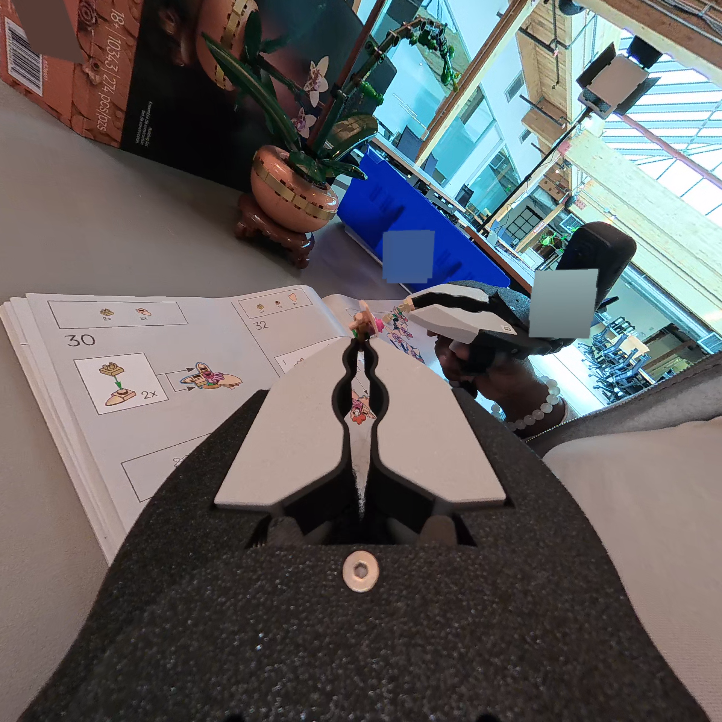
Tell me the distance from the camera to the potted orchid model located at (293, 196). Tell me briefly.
Around 25.1 cm.
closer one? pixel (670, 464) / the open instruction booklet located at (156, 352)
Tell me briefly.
Going with the open instruction booklet located at (156, 352).
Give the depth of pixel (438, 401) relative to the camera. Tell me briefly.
It's roughly 9.0 cm from the lens.
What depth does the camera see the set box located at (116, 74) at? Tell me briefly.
Somewhere near 21.7 cm.
